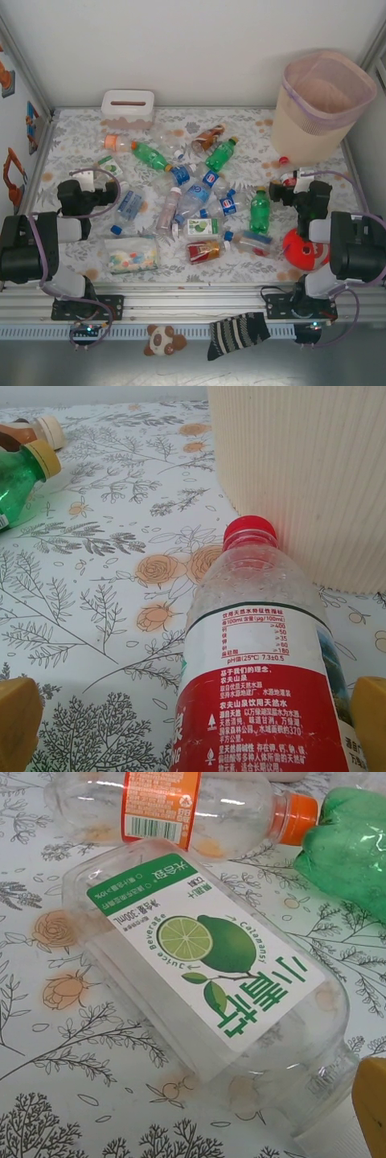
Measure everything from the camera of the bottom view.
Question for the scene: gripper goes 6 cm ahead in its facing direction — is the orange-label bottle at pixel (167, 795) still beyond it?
yes
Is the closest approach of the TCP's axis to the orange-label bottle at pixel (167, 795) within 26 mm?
no
